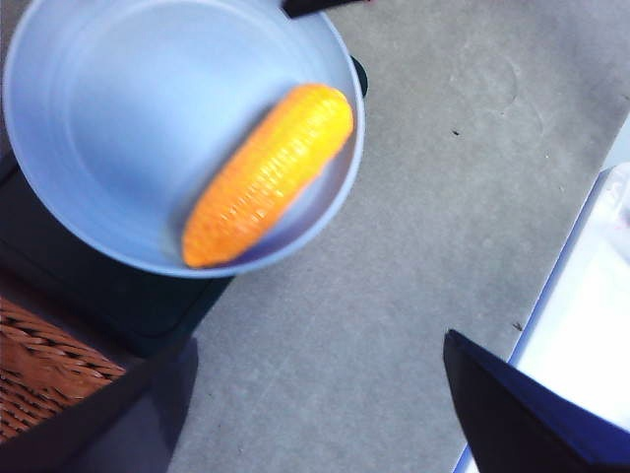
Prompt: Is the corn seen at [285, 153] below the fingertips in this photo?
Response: No.

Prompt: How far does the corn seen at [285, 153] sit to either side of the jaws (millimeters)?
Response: The left-right offset of the corn seen at [285, 153] with respect to the end effector is 22 mm to the left.

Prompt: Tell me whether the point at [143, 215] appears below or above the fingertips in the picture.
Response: In the picture, the point at [143, 215] is above the fingertips.

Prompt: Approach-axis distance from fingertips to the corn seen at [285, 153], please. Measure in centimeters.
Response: For the fingertips to be even with the corn seen at [285, 153], the arm must advance 15.5 cm.

